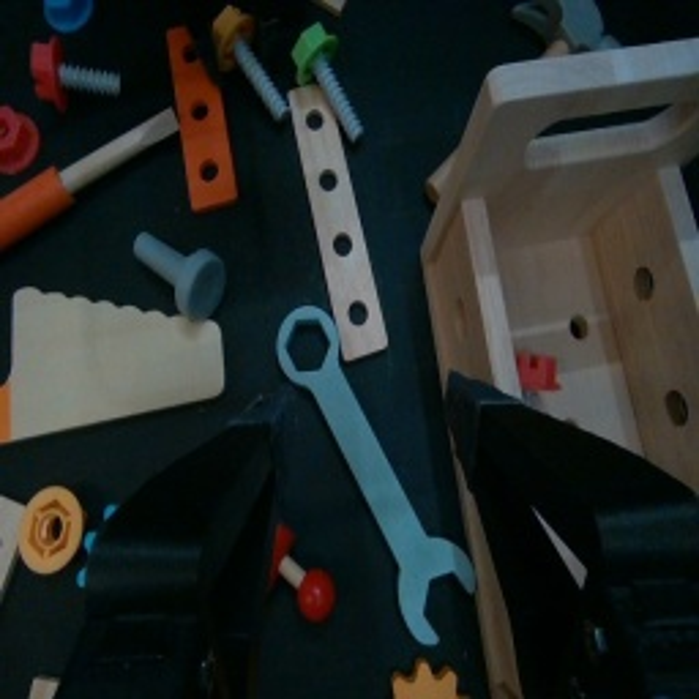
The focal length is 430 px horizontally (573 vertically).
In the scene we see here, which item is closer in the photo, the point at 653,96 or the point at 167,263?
the point at 653,96

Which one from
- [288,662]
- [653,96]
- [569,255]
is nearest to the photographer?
[653,96]

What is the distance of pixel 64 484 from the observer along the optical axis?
0.803 feet

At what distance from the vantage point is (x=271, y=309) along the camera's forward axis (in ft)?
0.889

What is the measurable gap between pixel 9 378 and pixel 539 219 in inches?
12.60

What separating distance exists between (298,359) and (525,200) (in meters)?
0.145

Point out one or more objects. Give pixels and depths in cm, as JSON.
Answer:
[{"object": "toolbox", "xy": [588, 233], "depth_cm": 27.4}]

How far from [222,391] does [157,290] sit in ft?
0.218

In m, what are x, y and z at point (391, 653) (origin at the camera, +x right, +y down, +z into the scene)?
(0.022, 0.126, 0.234)

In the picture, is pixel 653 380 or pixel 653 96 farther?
pixel 653 380

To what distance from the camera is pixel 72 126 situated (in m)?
0.292

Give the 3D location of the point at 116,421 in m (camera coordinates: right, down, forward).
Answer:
(-0.140, 0.033, 0.253)

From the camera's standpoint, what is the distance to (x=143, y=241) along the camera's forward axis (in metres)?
0.260

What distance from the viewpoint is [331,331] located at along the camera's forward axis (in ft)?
0.865

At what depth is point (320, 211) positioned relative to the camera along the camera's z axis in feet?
0.929

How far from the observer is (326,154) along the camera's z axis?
292mm

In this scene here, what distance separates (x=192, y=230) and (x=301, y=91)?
10.6cm

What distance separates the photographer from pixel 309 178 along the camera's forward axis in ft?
0.945
